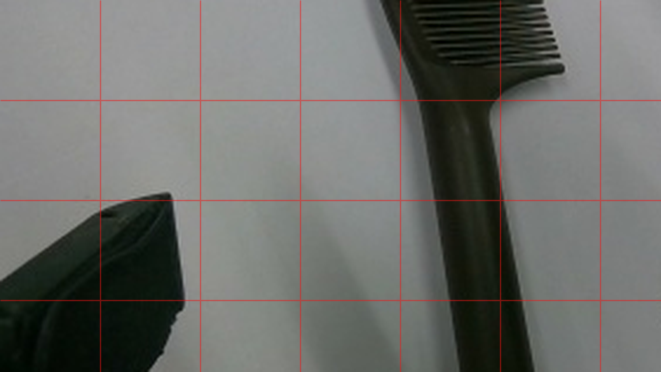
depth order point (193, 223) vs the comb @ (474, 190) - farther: point (193, 223)
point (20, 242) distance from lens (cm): 15.3
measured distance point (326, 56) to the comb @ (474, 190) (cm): 6.2
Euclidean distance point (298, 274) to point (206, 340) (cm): 3.0
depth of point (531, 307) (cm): 13.9
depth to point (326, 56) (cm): 15.6
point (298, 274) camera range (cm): 14.6
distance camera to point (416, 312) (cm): 14.2
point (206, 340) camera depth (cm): 14.5
